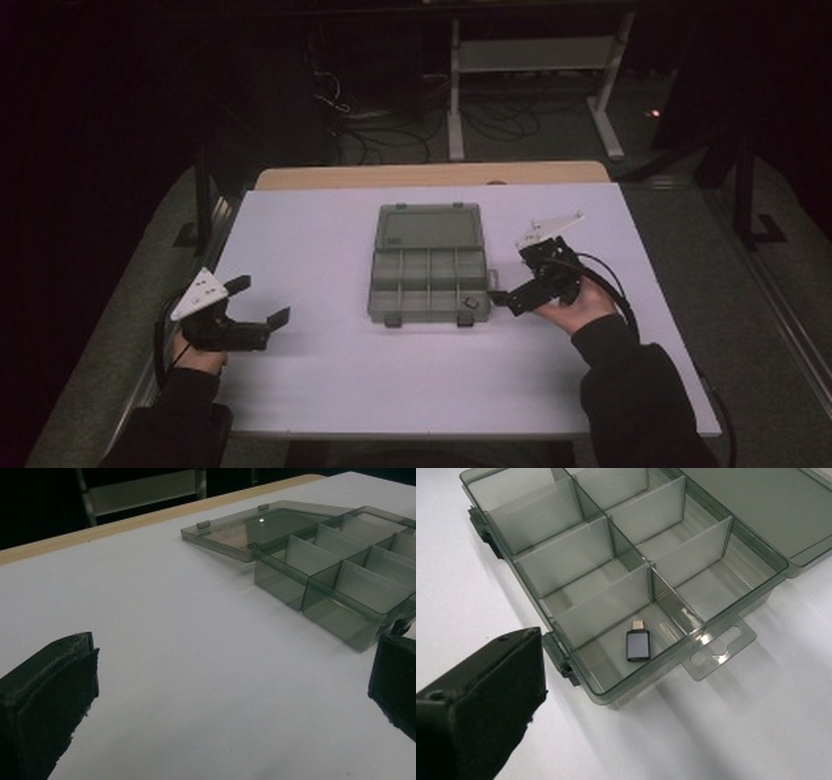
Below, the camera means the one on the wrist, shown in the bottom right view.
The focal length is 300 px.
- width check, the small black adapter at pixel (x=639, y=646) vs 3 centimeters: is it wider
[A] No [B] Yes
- [A]
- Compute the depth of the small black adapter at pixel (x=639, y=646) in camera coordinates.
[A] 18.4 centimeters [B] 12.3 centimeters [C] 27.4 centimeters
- [A]
